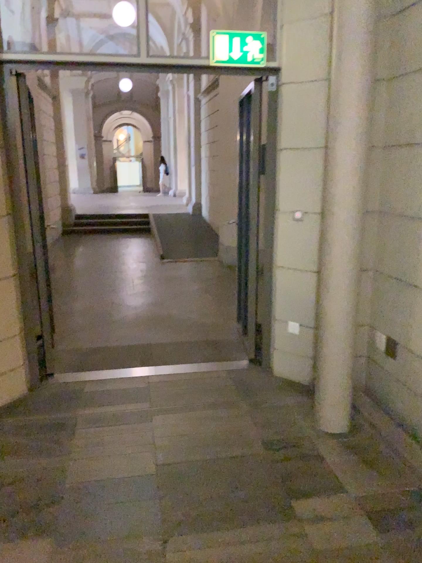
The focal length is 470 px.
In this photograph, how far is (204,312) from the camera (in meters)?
4.97

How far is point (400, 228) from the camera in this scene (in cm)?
283

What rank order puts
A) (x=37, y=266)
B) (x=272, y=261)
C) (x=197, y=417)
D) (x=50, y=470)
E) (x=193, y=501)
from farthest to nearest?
(x=272, y=261) → (x=37, y=266) → (x=197, y=417) → (x=50, y=470) → (x=193, y=501)

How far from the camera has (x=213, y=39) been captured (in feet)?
9.97

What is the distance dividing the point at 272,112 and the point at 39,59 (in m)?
1.54

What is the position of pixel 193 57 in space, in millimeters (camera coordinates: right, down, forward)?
(-108, -1416, 3033)

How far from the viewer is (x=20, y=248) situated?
3133 millimetres

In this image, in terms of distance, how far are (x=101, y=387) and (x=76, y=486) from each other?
1044 millimetres

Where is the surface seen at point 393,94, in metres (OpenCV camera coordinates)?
(1.04, -1.03, 2.66)

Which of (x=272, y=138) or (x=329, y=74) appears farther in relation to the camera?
(x=272, y=138)

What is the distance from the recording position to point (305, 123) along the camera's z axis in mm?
3018

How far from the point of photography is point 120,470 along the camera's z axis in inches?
94.6

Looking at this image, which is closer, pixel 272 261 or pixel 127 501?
pixel 127 501

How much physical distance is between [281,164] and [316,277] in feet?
3.03

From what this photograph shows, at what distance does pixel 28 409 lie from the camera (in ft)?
9.83

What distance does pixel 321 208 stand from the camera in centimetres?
258

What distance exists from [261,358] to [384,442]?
128cm

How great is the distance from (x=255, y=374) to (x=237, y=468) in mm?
1174

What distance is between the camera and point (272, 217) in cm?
336

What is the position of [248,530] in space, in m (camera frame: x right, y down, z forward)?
(0.16, 1.10, 2.01)

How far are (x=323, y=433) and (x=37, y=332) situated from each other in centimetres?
199

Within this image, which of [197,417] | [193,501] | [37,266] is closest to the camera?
[193,501]

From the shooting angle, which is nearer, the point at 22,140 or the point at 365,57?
the point at 365,57
